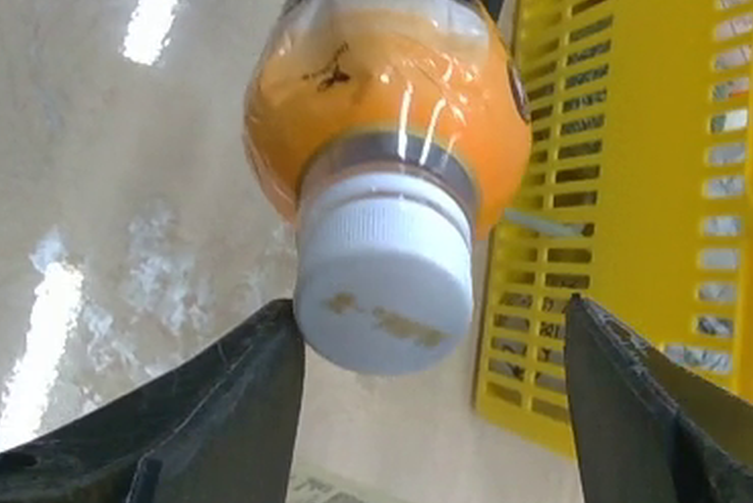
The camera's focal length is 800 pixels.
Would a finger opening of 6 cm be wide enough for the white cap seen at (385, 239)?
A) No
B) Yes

B

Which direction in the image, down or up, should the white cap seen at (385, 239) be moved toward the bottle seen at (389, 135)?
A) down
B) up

B

